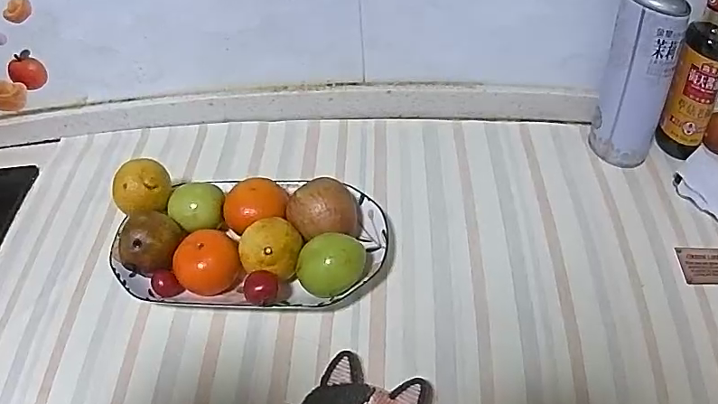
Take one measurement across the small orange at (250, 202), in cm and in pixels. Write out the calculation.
Actual span: about 6.4 cm
Edge pixels: (223, 214), (284, 189)
Apparent span = sqrt((284 - 223)^2 + (214 - 189)^2) = 66 px
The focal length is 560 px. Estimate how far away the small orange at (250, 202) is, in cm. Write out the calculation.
Depth = focal length * actual span / apparent span = 560 * 6.4 / 66 = 54.3 cm
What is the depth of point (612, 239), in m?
0.52
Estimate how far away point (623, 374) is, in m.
0.43
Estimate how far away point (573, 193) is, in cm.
56.6
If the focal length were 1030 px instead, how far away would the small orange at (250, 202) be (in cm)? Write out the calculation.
Depth = focal length * actual span / apparent span = 1030 * 6.4 / 66 = 99.9 cm
